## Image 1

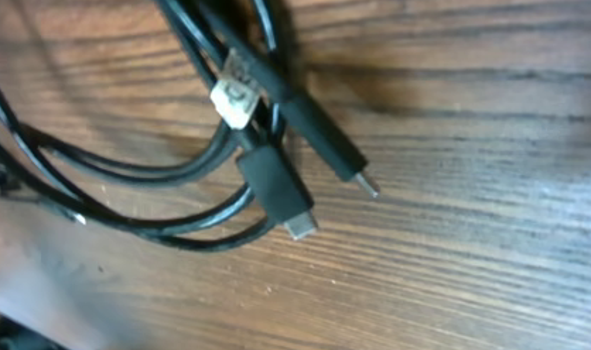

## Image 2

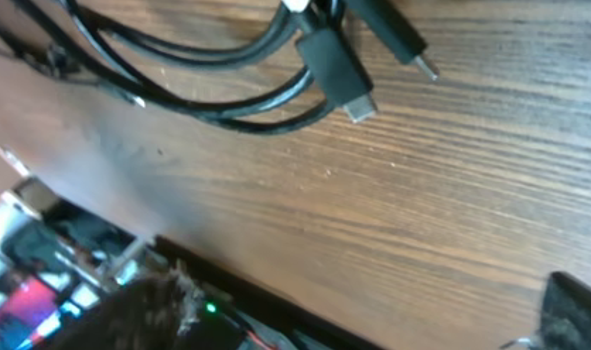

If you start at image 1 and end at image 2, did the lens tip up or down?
down

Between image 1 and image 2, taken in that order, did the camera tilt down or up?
down

